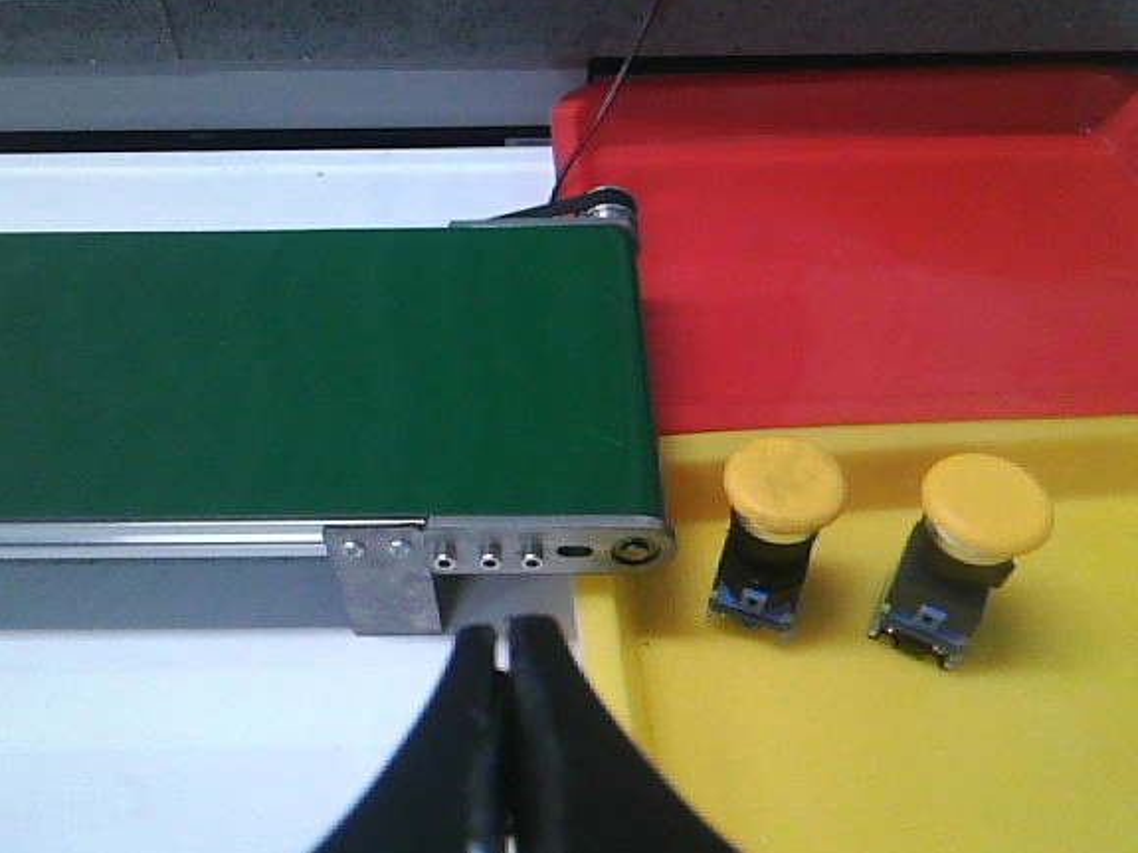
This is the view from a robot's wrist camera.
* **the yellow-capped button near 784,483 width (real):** 37mm
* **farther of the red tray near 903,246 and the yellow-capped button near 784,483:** The red tray
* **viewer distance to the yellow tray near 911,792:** 319mm
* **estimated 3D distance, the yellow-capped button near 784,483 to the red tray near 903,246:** 245mm
